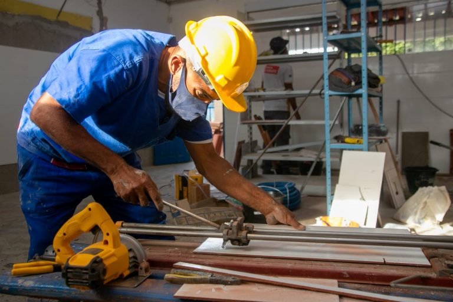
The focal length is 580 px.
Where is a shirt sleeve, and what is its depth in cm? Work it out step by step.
Location: (89, 82)
Opposite edges: (56, 101), (121, 64)
Size in the image = √((121 - 56)² + (101 - 64)²) = 75 px
True size ≈ 20.1 cm
Depth = focal length × true size / size in the image = 580 × 20.1 / 75 = 155.4 cm
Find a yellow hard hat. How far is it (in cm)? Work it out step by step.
Location: (223, 57)
Opposite edges: (205, 18), (245, 109)
Size in the image = √((245 - 205)² + (109 - 18)²) = 99 px
True size ≈ 27.6 cm
Depth = focal length × true size / size in the image = 580 × 27.6 / 99 = 161.7 cm
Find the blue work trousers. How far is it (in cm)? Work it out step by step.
Location: (65, 196)
Opposite edges: (19, 191), (166, 216)
Size in the image = √((166 - 19)² + (216 - 191)²) = 149 px
True size ≈ 46.3 cm
Depth = focal length × true size / size in the image = 580 × 46.3 / 149 = 180.2 cm
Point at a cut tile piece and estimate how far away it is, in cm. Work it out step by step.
Location: (361, 183)
Opposite edges: (361, 151), (361, 225)
Size in the image = 225 - 151 = 74 px
True size ≈ 40.8 cm
Depth = focal length × true size / size in the image = 580 × 40.8 / 74 = 319.8 cm
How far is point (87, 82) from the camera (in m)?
1.559
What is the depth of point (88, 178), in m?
1.834
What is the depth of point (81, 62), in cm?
158.0
